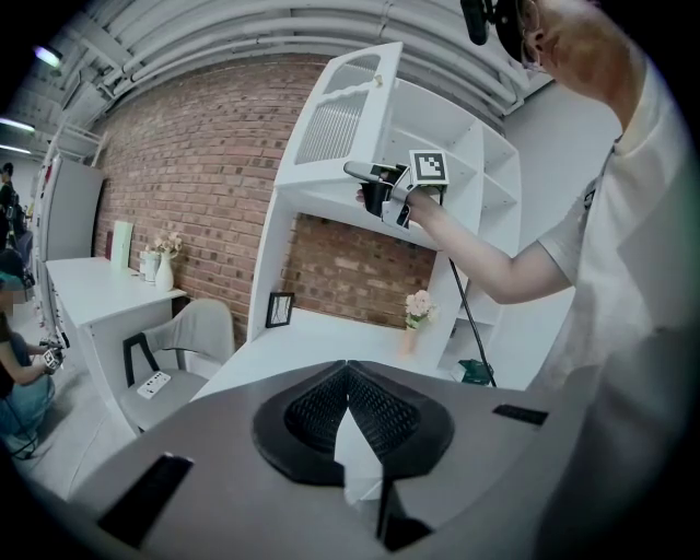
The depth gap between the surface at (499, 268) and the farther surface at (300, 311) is 47cm.
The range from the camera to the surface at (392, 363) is 60cm.
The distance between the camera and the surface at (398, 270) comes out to 82cm.
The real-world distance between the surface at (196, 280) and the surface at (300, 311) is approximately 64cm.
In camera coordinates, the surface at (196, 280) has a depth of 73cm.
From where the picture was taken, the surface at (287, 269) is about 77cm away.
